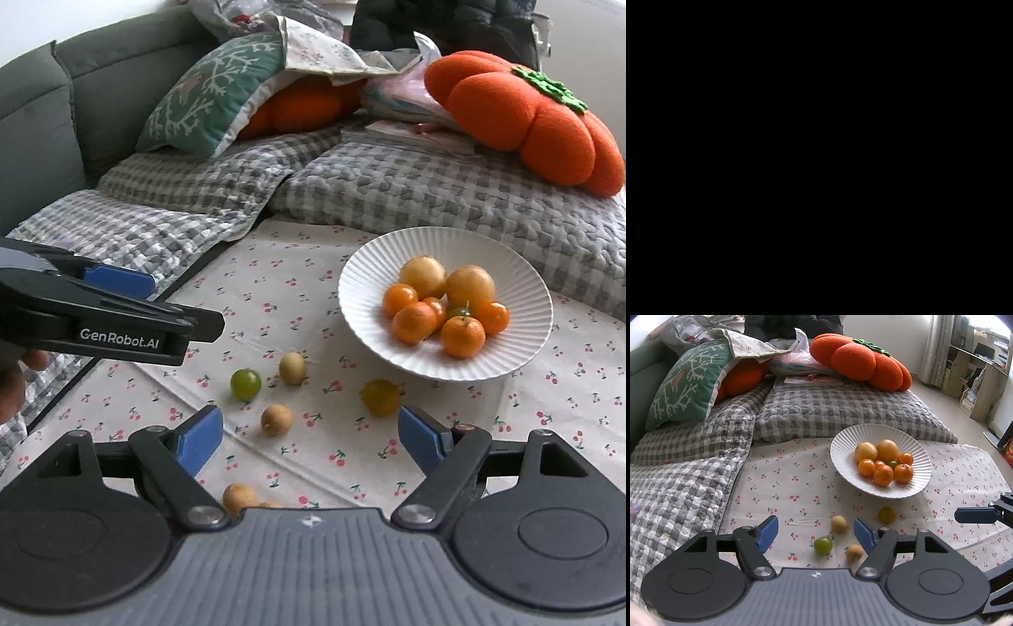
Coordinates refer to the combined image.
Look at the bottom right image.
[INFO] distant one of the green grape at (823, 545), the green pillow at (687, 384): green pillow
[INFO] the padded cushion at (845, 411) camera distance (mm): 412
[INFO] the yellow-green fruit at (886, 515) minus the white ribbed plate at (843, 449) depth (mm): -86
